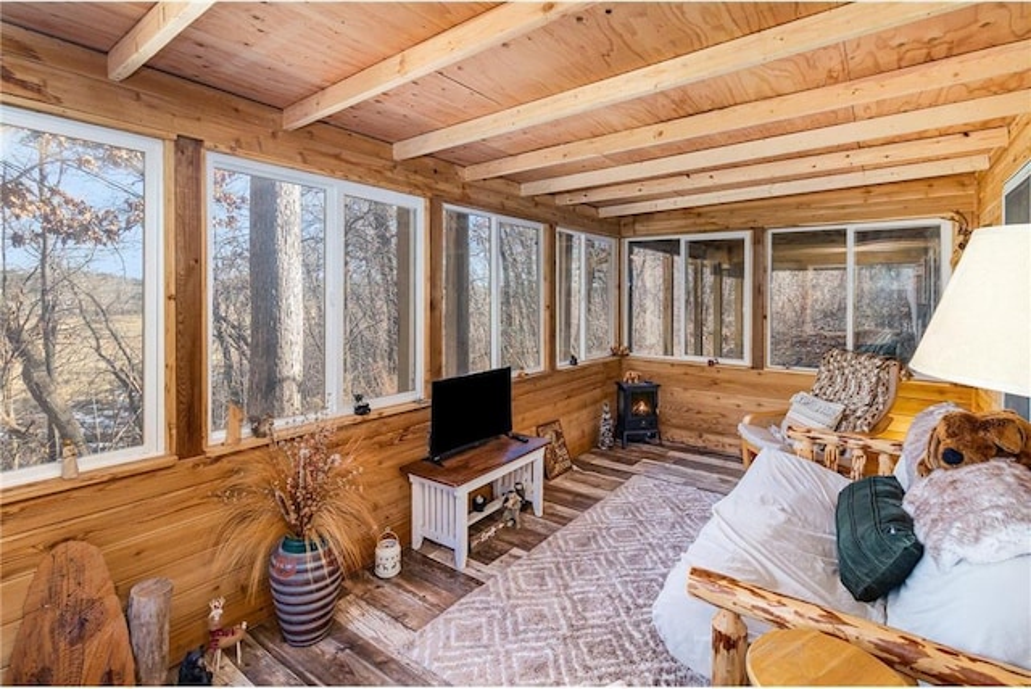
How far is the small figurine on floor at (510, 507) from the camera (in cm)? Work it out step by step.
Opposite edges: (513, 490), (510, 526)
Actual size ≈ 25.7 cm
Apparent size = √((513 − 510)² + (526 − 490)²) = 36 px
Focal length ≈ 490 px
Depth = focal length × actual size / apparent size = 490 × 25.7 / 36 = 349.8 cm
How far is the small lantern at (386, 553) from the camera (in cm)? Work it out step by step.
Opposite edges: (388, 527), (388, 579)
Actual size ≈ 29.9 cm
Apparent size = 579 − 527 = 52 px
Depth = focal length × actual size / apparent size = 490 × 29.9 / 52 = 281.8 cm
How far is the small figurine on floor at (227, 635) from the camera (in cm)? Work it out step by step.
Opposite edges: (217, 596), (216, 672)
Actual size ≈ 32.6 cm
Apparent size = √((217 − 216)² + (672 − 596)²) = 76 px
Depth = focal length × actual size / apparent size = 490 × 32.6 / 76 = 210.2 cm
